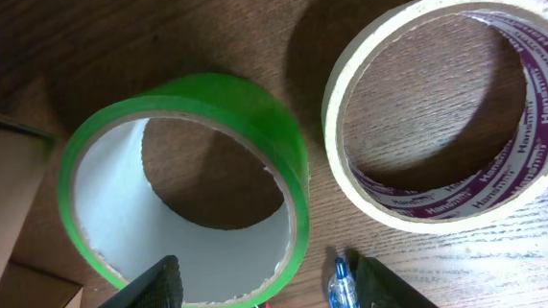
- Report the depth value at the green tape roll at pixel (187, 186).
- 16.0 centimetres
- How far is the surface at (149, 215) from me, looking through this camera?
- 14.8 centimetres
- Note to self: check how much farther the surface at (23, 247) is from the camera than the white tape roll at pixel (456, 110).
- 5.4 centimetres
